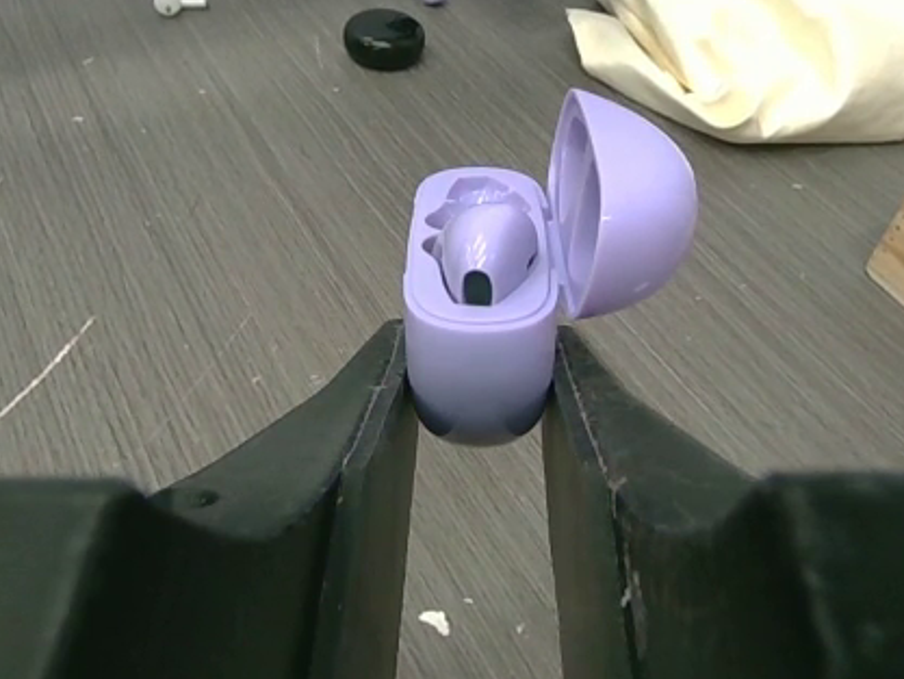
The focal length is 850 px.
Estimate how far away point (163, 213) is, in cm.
39.1
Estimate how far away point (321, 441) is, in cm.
9.2
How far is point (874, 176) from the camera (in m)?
0.50
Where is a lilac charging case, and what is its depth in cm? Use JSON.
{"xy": [506, 252], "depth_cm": 10.9}
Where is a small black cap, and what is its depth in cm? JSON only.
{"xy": [384, 40], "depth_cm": 49.7}
